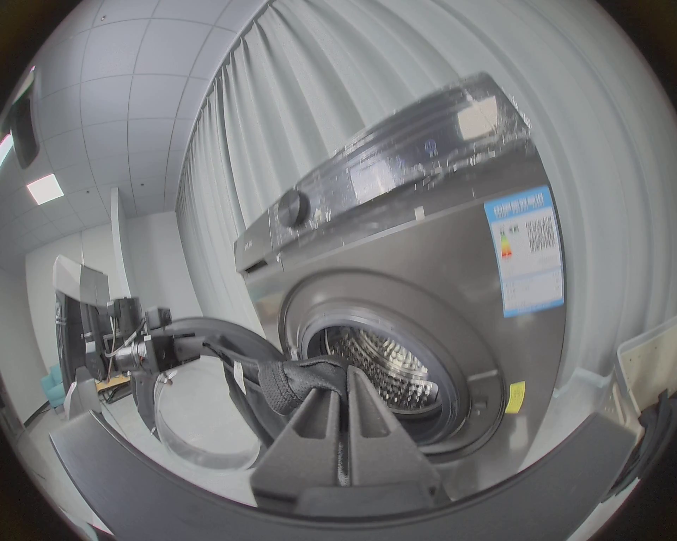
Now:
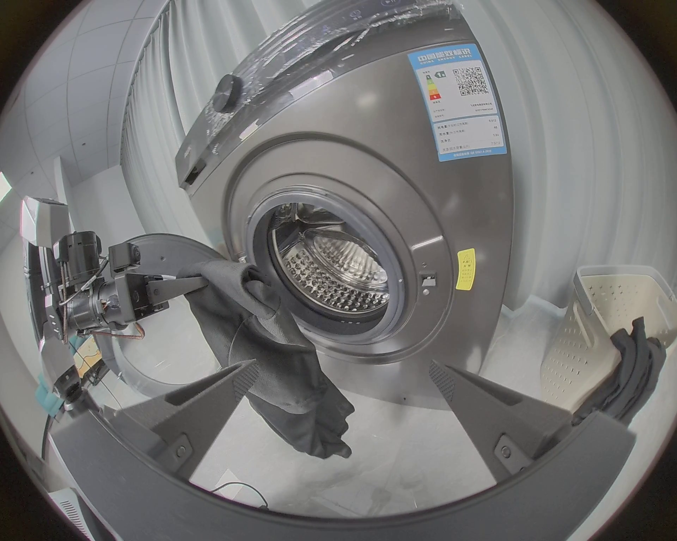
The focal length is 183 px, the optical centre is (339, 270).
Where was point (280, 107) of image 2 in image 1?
[350, 242]
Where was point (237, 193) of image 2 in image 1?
[297, 299]
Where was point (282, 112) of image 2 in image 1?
[351, 248]
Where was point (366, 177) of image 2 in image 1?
[431, 320]
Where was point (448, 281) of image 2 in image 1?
[498, 404]
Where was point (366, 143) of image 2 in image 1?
[435, 293]
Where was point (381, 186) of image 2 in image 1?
[445, 328]
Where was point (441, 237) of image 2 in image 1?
[496, 371]
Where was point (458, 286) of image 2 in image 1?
[507, 410]
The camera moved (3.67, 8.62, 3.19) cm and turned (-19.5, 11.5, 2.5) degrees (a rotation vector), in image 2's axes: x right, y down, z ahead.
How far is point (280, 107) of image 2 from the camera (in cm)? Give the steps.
Same point in image 1: (350, 242)
Lens distortion: too large to triangulate
Depth by eye ~ 16.8 cm
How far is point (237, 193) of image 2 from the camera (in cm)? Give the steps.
Same point in image 1: (297, 299)
Lens distortion: too large to triangulate
Depth by eye ~ 29.3 cm
